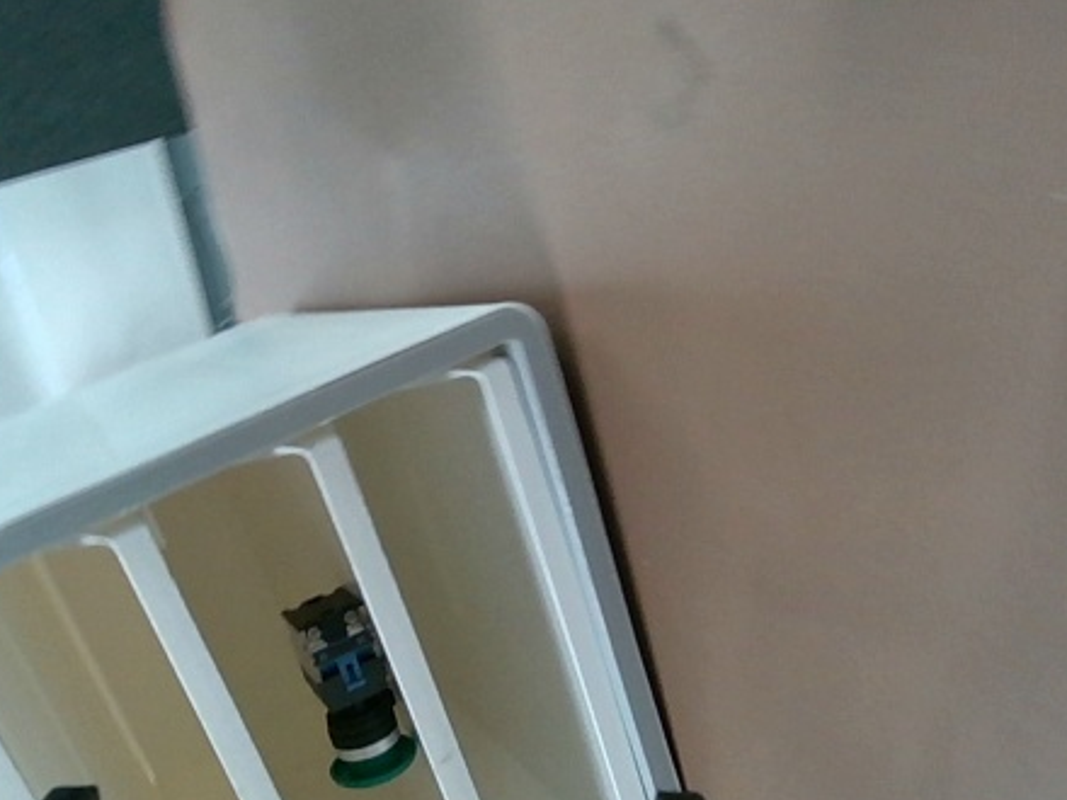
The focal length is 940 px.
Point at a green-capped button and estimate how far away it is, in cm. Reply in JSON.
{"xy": [352, 711], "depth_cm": 38.9}
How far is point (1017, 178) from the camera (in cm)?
16.7
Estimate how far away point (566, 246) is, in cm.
30.6
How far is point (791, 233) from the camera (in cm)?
21.8
